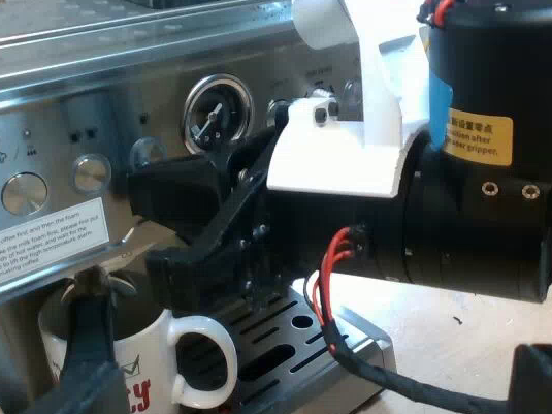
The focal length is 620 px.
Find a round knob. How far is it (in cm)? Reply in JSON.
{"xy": [24, 191], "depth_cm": 26.7}
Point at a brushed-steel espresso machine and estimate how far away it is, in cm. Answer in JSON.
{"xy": [86, 89], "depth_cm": 26.8}
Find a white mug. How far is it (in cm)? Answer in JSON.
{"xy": [144, 344], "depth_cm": 38.5}
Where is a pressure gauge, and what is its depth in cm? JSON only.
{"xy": [216, 120], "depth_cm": 32.6}
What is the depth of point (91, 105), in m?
0.273
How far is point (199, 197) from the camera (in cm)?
26.3
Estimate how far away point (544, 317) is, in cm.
64.8
